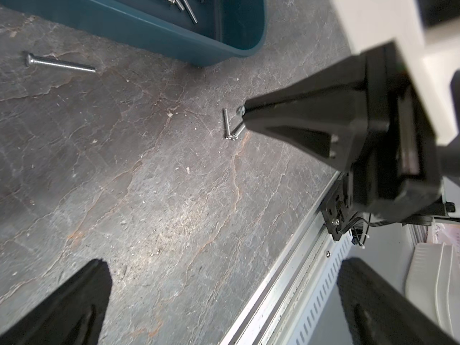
What about the screw located at (x=30, y=59), within 20 in of the jaw tips? Write 1 for yes and 0 for no.
Answer: 1
